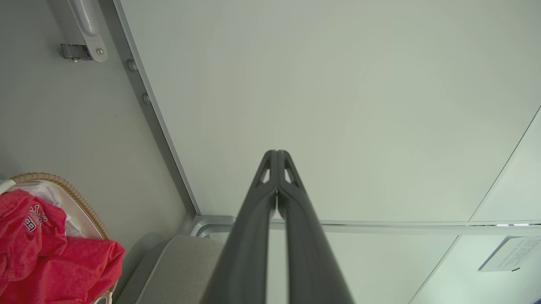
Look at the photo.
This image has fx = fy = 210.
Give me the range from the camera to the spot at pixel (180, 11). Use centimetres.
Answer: 45.9 centimetres
